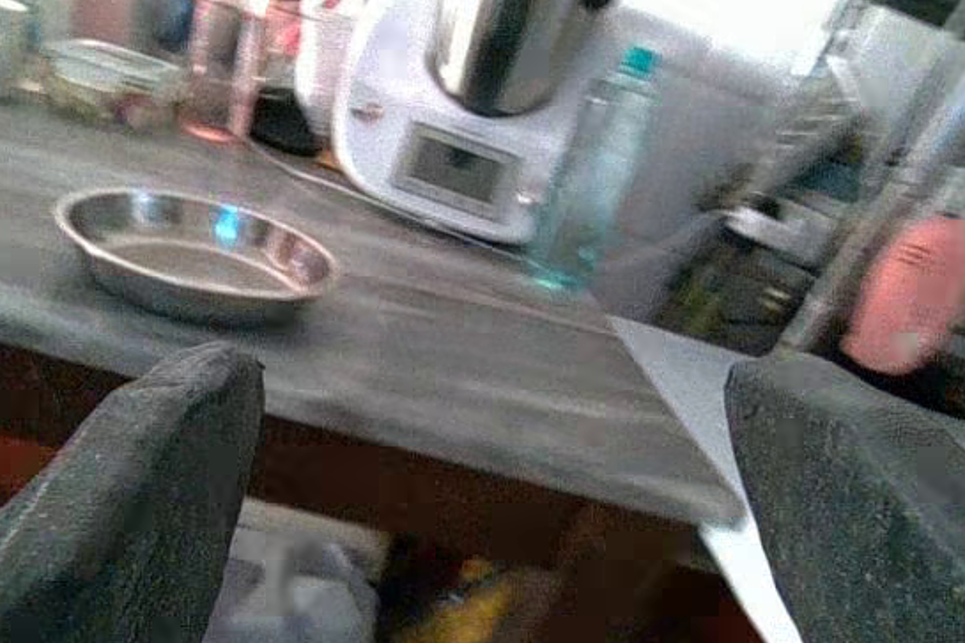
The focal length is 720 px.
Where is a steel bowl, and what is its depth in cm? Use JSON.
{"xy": [185, 255], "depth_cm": 44.6}
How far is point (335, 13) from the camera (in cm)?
89.9
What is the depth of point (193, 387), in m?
0.079
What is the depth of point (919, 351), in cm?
68.0
